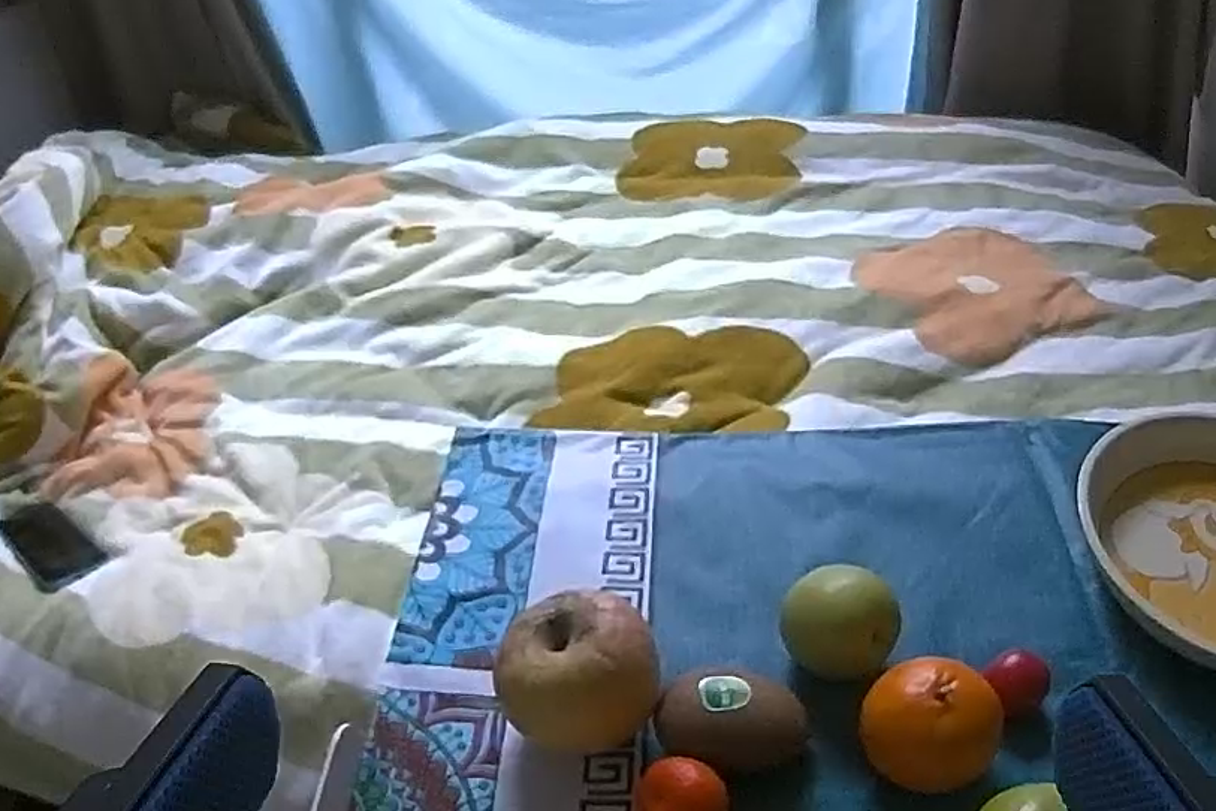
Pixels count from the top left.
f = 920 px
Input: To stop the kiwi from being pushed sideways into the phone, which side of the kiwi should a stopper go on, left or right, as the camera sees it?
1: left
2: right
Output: 1: left
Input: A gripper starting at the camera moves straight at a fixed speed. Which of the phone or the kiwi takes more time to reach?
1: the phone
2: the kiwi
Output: 1: the phone
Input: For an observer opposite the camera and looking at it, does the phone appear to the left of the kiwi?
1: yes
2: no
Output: 2: no
